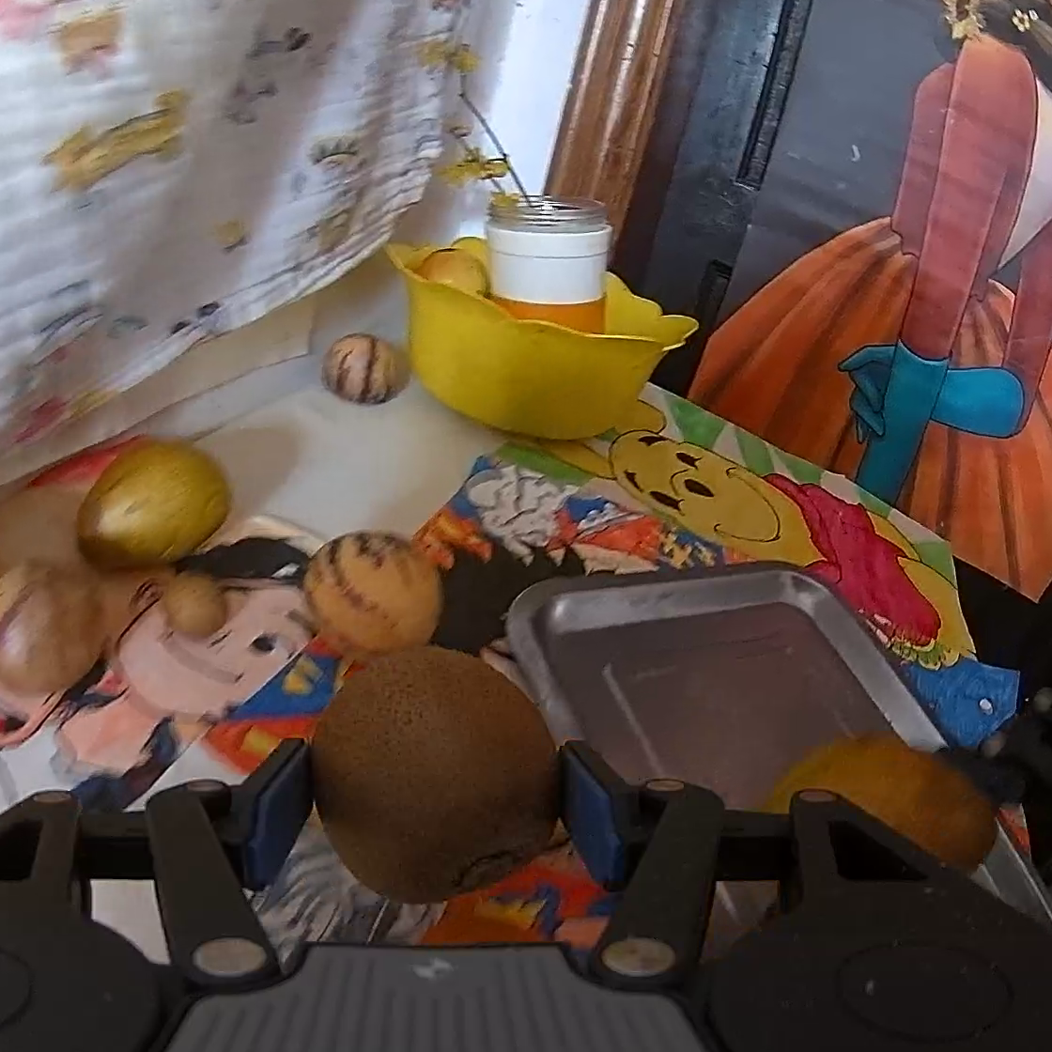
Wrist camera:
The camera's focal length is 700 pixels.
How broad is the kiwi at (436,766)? 0.049 m
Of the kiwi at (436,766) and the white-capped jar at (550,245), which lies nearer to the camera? the kiwi
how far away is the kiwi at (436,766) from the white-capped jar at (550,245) 0.364 m
